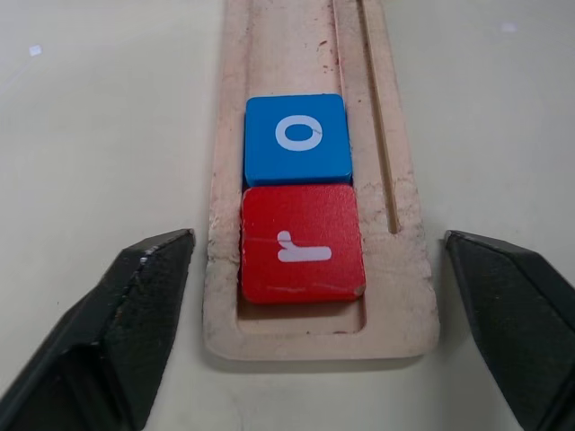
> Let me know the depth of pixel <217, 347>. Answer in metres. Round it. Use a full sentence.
The z-distance from the camera to pixel <217, 347> is 0.09 m.
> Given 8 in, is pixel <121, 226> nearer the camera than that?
yes
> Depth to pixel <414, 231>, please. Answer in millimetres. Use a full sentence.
The camera sees pixel <414, 231> at a depth of 101 mm.
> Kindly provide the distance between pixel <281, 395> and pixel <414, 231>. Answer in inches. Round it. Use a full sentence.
Going straight from pixel <281, 395> to pixel <414, 231> covers 2 in.
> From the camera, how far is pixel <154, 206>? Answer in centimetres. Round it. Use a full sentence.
Seen from the camera, pixel <154, 206> lies at a depth of 11 cm.
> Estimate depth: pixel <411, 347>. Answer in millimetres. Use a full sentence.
Relative to the camera, pixel <411, 347> sits at a depth of 89 mm.
